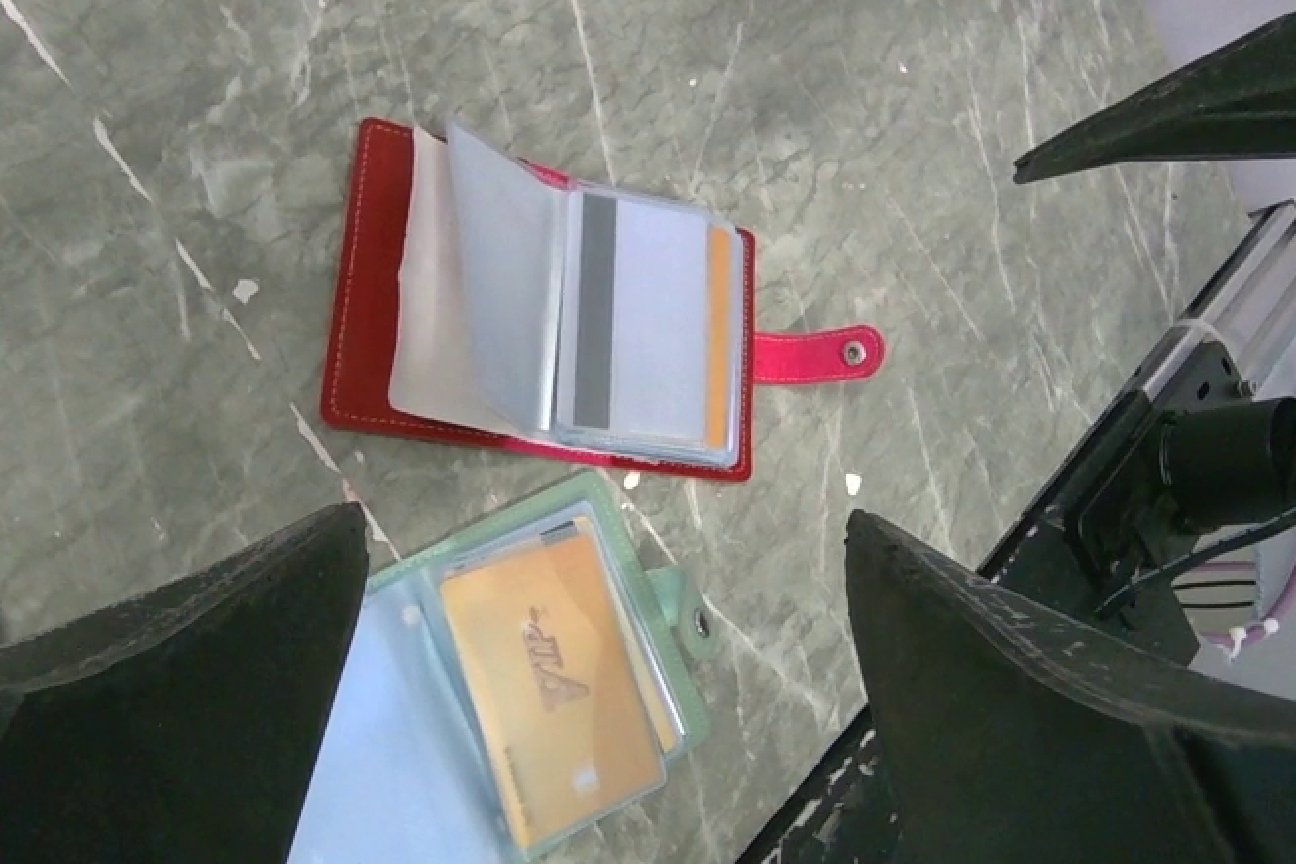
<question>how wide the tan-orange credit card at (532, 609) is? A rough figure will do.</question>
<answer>Best guess: 2 in.</answer>
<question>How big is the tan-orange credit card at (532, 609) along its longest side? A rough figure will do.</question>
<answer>close to 3 in</answer>
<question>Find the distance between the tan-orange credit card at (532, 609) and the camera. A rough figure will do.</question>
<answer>Somewhere near 11 in.</answer>
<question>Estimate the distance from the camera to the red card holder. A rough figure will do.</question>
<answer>It's about 14 in away.</answer>
